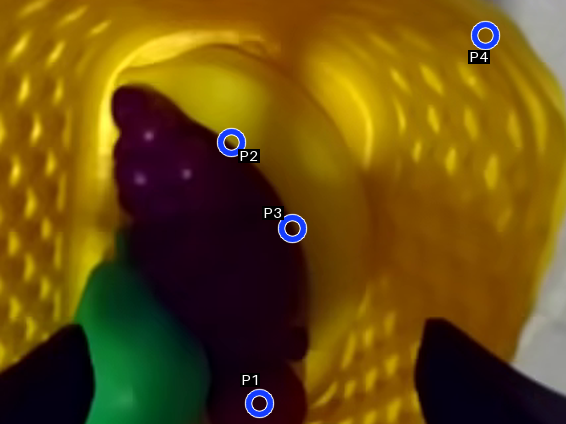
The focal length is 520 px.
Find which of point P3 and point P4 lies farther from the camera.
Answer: Point P3.
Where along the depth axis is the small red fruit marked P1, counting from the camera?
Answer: 8.2 in.
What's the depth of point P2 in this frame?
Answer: 7.5 in.
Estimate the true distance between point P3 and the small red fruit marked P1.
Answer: 3.0 in.
